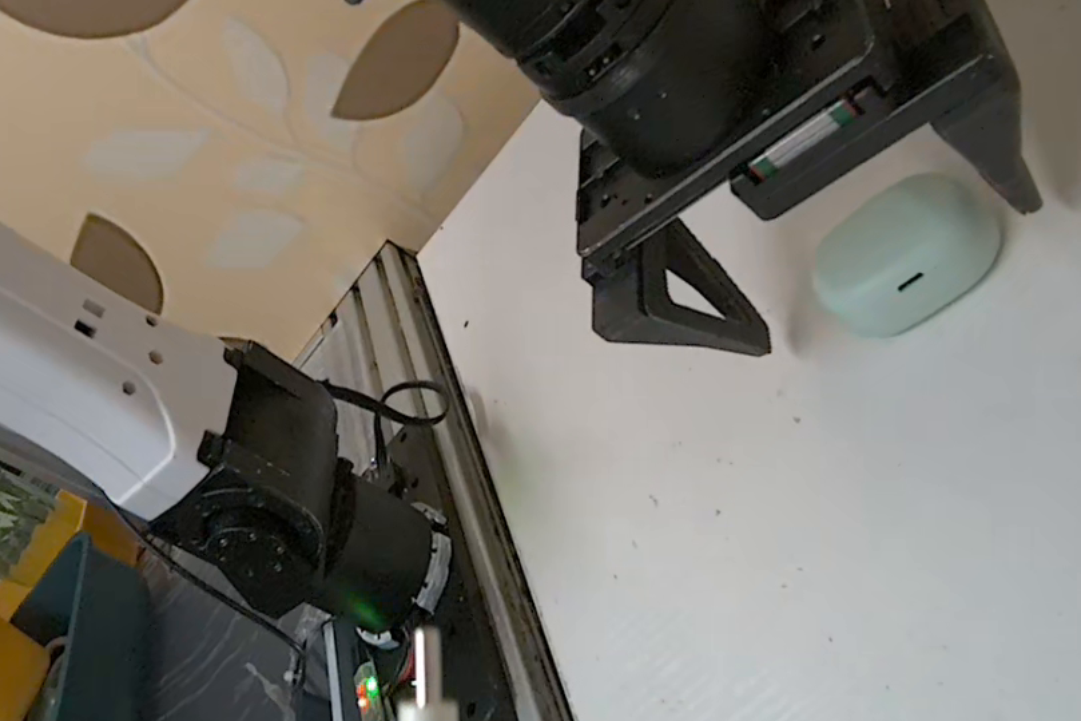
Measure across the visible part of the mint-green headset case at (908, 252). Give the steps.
True span ≈ 4.4 cm
Opposite edges: (870, 197), (947, 308)
Span in pixels = √((947 − 870)² + (308 − 197)²) = 135 px
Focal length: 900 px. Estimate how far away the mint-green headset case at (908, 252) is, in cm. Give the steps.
Depth = focal length × true span / span in pixels = 900 × 4.4 / 135 = 29.3 cm
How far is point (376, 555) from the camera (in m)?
0.415
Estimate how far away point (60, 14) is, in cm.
59.0
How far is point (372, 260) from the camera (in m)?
0.706
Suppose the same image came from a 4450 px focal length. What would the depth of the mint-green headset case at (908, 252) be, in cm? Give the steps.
Depth = focal length × true span / span in pixels = 4450 × 4.4 / 135 = 145.0 cm
